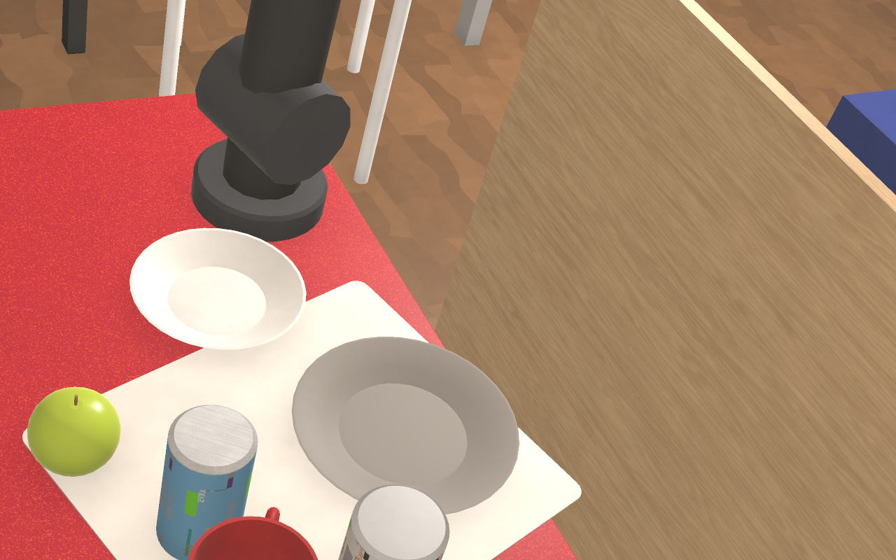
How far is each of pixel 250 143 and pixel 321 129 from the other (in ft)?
0.237

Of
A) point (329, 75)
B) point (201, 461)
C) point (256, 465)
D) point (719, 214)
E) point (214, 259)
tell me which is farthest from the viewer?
point (329, 75)

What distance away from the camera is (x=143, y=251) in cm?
118.3

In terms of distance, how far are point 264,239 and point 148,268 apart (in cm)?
13.3

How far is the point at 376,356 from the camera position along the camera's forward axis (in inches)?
45.87

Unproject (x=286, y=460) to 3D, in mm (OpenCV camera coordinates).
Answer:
(-139, 156, 1070)

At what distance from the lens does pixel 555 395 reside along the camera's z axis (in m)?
1.709

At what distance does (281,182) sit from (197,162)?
0.385ft

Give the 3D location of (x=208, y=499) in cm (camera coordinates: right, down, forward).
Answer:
(-17.6, 16.2, 91.5)

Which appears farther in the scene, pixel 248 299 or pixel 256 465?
pixel 248 299

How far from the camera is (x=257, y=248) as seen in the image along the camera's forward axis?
4.034 ft

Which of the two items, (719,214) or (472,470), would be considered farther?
(719,214)

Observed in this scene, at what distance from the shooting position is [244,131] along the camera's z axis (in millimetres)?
1191

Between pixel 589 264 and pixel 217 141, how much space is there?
19.91 inches

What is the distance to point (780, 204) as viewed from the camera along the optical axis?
1277mm

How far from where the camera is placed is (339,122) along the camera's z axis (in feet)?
4.029

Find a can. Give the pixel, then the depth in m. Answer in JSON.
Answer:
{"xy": [204, 474], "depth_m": 0.895}

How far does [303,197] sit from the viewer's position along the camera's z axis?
128.0cm
